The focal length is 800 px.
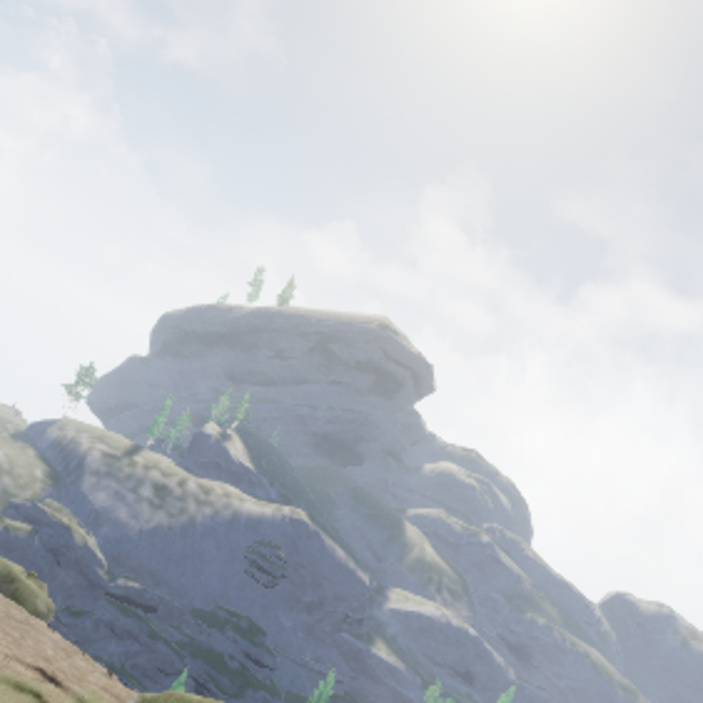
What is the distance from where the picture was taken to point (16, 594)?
2889 inches

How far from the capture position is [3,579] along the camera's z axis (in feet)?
242

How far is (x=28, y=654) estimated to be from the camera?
61.8 metres

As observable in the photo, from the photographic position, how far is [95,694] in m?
62.3

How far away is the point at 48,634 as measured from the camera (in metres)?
67.6
